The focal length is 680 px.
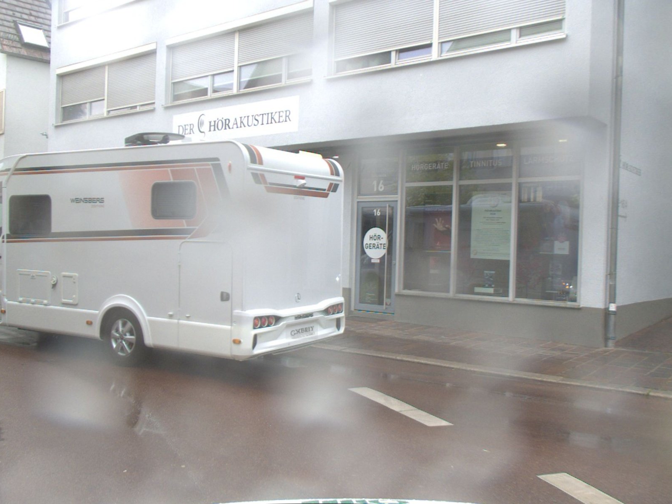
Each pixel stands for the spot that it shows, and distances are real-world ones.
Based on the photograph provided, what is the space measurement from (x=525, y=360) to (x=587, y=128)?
3.62 meters

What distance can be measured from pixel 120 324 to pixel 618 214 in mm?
7769

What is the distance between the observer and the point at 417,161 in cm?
1442

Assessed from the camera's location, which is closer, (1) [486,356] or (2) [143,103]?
(1) [486,356]

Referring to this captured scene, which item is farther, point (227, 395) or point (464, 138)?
point (464, 138)

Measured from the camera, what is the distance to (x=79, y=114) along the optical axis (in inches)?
783

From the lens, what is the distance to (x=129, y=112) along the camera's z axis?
17.6 metres

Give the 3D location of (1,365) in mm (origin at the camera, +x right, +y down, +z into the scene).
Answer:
(-4102, 1328, 8231)

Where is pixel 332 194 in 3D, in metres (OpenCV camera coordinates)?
(-0.04, -0.68, 8.44)

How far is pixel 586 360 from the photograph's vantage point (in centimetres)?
968

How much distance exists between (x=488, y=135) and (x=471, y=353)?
12.5ft

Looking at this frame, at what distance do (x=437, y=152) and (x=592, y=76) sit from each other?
4.31 m

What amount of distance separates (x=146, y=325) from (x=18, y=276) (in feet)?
8.27

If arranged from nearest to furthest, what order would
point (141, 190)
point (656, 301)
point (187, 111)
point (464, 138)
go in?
1. point (141, 190)
2. point (464, 138)
3. point (656, 301)
4. point (187, 111)

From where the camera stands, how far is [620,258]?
11.5 metres

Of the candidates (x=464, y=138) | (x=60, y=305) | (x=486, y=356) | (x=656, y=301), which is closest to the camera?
(x=60, y=305)

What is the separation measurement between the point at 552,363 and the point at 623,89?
14.9ft

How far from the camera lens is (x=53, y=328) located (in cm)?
900

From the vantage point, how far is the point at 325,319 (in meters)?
8.19

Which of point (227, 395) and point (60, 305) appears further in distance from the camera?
point (60, 305)

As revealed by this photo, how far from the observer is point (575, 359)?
9804mm

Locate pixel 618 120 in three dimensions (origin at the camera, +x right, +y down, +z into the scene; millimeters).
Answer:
(4546, -2021, 11050)

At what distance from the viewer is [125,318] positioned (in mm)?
8456
